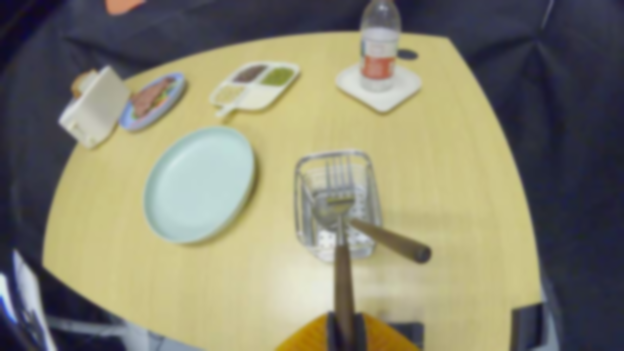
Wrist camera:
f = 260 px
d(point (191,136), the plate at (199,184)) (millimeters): 105
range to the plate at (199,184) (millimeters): 380
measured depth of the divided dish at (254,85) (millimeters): 484
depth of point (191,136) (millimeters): 413
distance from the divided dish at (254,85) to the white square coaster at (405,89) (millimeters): 291
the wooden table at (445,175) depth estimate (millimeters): 325
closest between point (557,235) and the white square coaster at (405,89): white square coaster at (405,89)
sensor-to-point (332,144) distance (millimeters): 386
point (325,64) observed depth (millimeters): 513
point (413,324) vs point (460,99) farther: point (460,99)
